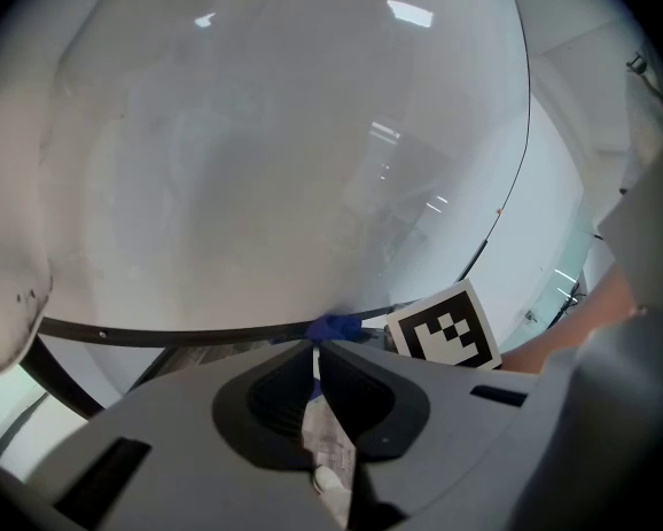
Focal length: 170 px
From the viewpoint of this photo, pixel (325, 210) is 11.9 cm away.
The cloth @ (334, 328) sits 18.1 cm from the camera.
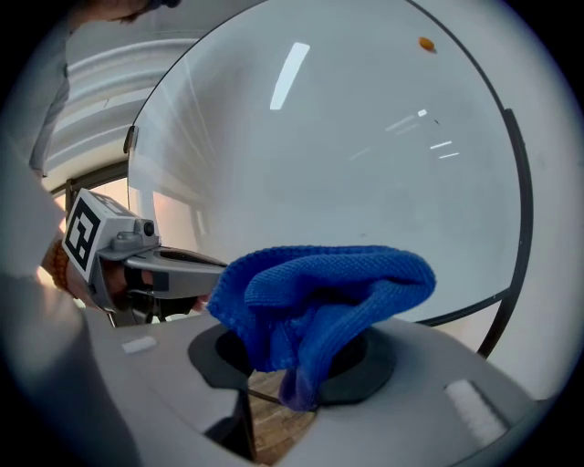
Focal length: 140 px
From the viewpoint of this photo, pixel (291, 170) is 19.1 cm away.
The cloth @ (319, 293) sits 7.2 cm from the camera.
